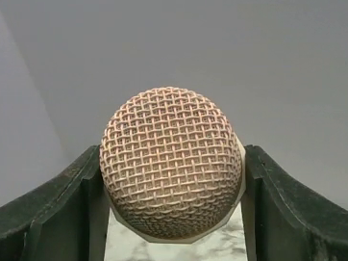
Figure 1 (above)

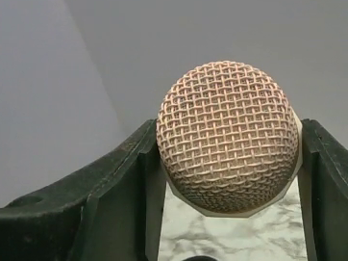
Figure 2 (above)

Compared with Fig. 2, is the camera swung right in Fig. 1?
yes
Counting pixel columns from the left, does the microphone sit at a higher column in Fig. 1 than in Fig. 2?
no
